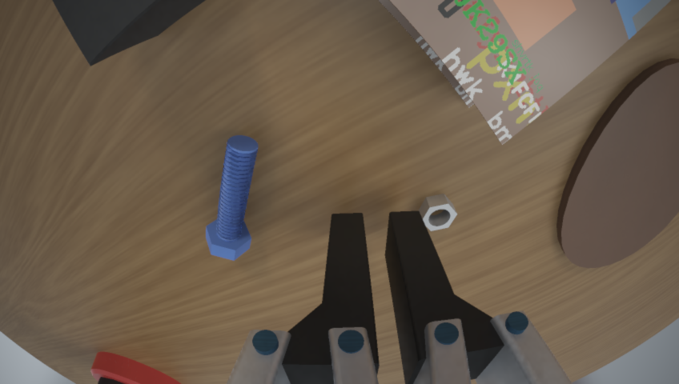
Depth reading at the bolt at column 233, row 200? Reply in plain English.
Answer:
In this image, the depth of the bolt at column 233, row 200 is roughly 7.8 cm.
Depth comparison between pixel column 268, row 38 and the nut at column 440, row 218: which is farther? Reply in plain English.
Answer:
Comparing how far pixel column 268, row 38 and the nut at column 440, row 218 are from the camera, the farther is the nut at column 440, row 218.
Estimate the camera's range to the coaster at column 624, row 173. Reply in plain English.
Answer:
In camera coordinates, the coaster at column 624, row 173 has a depth of 8.1 cm.
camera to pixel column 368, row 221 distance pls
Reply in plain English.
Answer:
Pixel column 368, row 221 is at a depth of 9.6 cm.
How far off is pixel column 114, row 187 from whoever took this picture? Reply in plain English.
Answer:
Pixel column 114, row 187 is at a depth of 8.7 cm.
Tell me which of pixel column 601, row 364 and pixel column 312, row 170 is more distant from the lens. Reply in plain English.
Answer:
Of pixel column 601, row 364 and pixel column 312, row 170, the camera is farther from pixel column 601, row 364.
